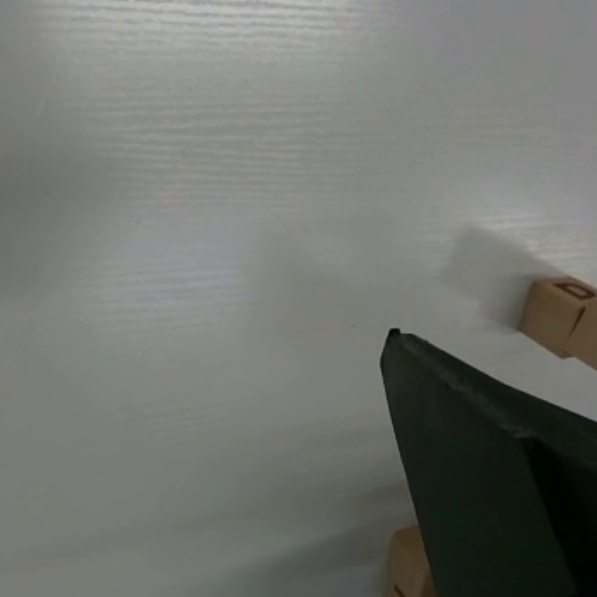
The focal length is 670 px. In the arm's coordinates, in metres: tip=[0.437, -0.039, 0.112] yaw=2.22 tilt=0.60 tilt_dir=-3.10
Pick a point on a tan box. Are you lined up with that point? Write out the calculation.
Tan box: at (406, 579)
Going straight down, the gripper lands at: (83, 214)
Gap right in the image ≈ 0.170 m
Gap up in the image ≈ -0.244 m
Image right, in the arm's axes = (cos(yaw), sin(yaw)) = (cos(2.22), sin(2.22)) = (-0.605, 0.797)
Image up, in the arm's axes = (-sin(yaw), cos(yaw)) = (-0.797, -0.605)
Move = gap right × image right + gap up × image up = 0.170 × (-0.605, 0.797) + (-0.244) × (-0.797, -0.605) = (0.092, 0.283) m
New position = tip + move = (0.437, -0.039) + (0.092, 0.283) = (0.529, 0.244) m
Length of the move = √(0.092² + 0.283²) = 0.298 m
Lined up (within 0.02 m)? 0.298 ≥ 0.02, so no
